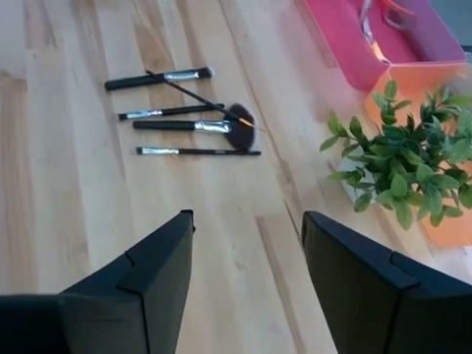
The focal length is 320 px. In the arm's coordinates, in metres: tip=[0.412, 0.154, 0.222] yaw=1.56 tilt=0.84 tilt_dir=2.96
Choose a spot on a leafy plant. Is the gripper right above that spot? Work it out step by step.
Leafy plant: pixel (415, 153)
Where the gripper would land: (192, 299)
Offset right in the picture: about 0.194 m
Offset up in the picture: about 0.120 m
Picture right, in the arm's axes = (cos(yaw), sin(yaw)) = (cos(1.56), sin(1.56)) = (0.011, 1.000)
Picture up, in the arm's axes = (-sin(yaw), cos(yaw)) = (-1.000, 0.011)
Move = offset right * picture right + offset up * picture up = 0.194 * (0.011, 1.000) + 0.120 * (-1.000, 0.011) = (-0.118, 0.195) m
New position = tip + move = (0.412, 0.154) + (-0.118, 0.195) = (0.294, 0.349) m
Distance to move = sqrt((-0.118)^2 + 0.195^2) = 0.228 m
Lined up (within 0.02 m)? 0.228 >= 0.02, so no
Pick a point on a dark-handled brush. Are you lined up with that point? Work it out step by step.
Dark-handled brush: pixel (203, 73)
Where the gripper would land: (192, 299)
Offset right in the picture: about 0.001 m
Offset up in the picture: about 0.283 m
Picture right, in the arm's axes = (cos(yaw), sin(yaw)) = (cos(1.56), sin(1.56)) = (0.011, 1.000)
Picture up, in the arm's axes = (-sin(yaw), cos(yaw)) = (-1.000, 0.011)
Move = offset right * picture right + offset up * picture up = 0.001 * (0.011, 1.000) + 0.283 * (-1.000, 0.011) = (-0.283, 0.004) m
New position = tip + move = (0.412, 0.154) + (-0.283, 0.004) = (0.129, 0.158) m
Distance to move = sqrt((-0.283)^2 + 0.004^2) = 0.283 m
Lined up (within 0.02 m)? 0.283 >= 0.02, so no
